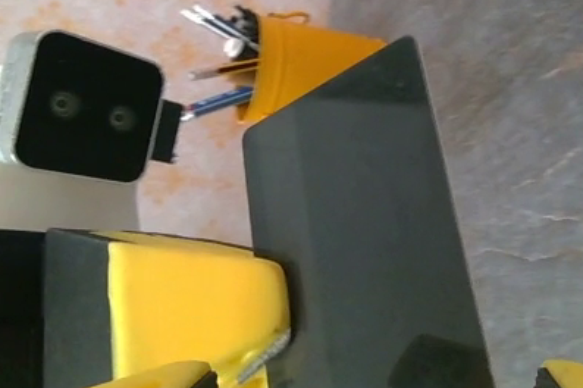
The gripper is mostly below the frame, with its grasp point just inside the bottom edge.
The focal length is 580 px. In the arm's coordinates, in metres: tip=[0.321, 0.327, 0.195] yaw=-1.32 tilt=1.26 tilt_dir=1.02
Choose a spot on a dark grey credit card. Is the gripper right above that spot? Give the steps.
Dark grey credit card: pixel (367, 307)
Going straight down, the gripper lands at: (440, 383)
Offset right in the picture ≈ -0.014 m
Offset up in the picture ≈ 0.013 m
Picture right, in the arm's axes = (cos(yaw), sin(yaw)) = (cos(-1.32), sin(-1.32)) = (0.248, -0.969)
Picture up, in the arm's axes = (-sin(yaw), cos(yaw)) = (0.969, 0.248)
Move = offset right × picture right + offset up × picture up = -0.014 × (0.248, -0.969) + 0.013 × (0.969, 0.248) = (0.009, 0.017) m
Target = tip + move = (0.321, 0.327) + (0.009, 0.017) = (0.330, 0.344) m
Length of the move = √(0.009² + 0.017²) = 0.019 m
Lined up (within 0.02 m)? 0.019 < 0.02, so yes
